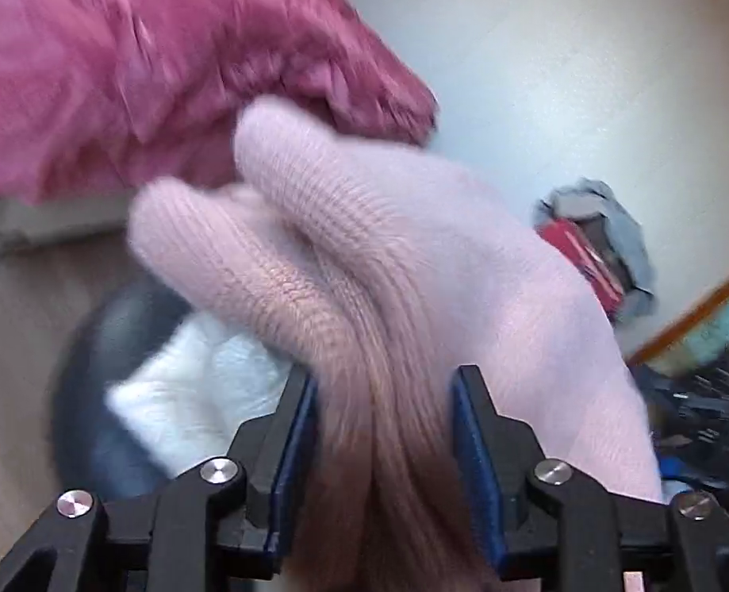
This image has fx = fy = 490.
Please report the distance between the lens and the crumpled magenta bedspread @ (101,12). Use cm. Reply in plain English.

From the viewpoint of this photo, the crumpled magenta bedspread @ (101,12) is 40cm away.

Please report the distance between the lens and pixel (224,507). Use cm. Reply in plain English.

From the viewpoint of this photo, pixel (224,507) is 7cm away.

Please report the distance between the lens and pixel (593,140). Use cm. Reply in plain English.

From the viewpoint of this photo, pixel (593,140) is 230cm away.

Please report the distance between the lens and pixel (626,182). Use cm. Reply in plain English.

From the viewpoint of this photo, pixel (626,182) is 230cm away.

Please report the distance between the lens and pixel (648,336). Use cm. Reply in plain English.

From the viewpoint of this photo, pixel (648,336) is 246cm away.

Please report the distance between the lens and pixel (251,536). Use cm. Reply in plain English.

From the viewpoint of this photo, pixel (251,536) is 7cm away.

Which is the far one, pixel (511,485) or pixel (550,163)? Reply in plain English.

For pixel (511,485) versus pixel (550,163), the deeper object is pixel (550,163).

